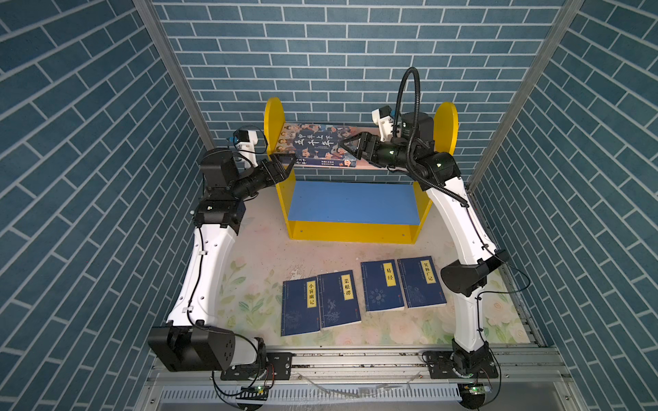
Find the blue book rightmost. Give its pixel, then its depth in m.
(422, 286), 0.907 m
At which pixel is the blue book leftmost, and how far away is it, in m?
(300, 297), 0.882 m
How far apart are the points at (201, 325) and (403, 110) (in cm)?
93.3
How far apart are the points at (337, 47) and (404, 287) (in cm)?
84.5
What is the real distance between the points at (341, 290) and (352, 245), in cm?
20.5
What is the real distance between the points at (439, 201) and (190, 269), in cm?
50.0
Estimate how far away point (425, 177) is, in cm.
53.1
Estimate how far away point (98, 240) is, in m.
0.588
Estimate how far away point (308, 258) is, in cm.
99.3
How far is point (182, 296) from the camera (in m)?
0.416
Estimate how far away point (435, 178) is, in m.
0.517
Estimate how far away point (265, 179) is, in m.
0.618
